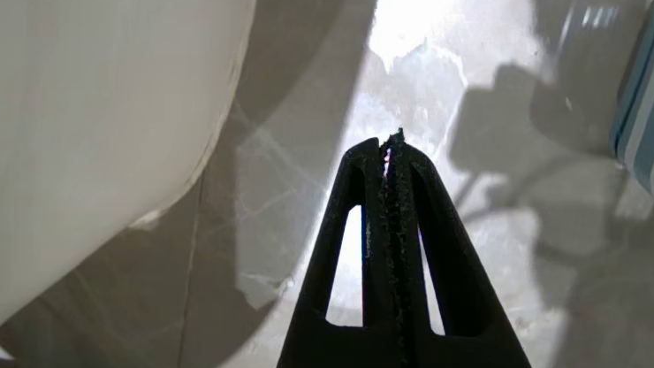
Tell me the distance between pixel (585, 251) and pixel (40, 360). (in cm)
51.4 cm
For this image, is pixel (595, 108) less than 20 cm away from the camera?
no
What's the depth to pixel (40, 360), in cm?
56.5 cm
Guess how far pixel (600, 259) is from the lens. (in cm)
39.5 cm
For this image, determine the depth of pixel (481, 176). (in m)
0.401 m
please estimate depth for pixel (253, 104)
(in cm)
42.7 cm
